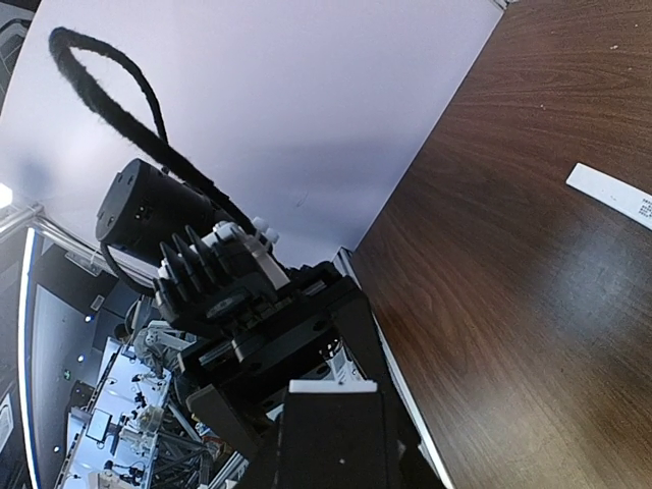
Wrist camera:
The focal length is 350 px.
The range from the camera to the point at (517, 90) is 459 mm.
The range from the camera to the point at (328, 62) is 633 mm.
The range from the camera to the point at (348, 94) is 662 mm.
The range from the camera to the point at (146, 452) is 2458 mm.
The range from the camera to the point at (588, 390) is 210 mm.
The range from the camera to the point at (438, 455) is 310 mm.
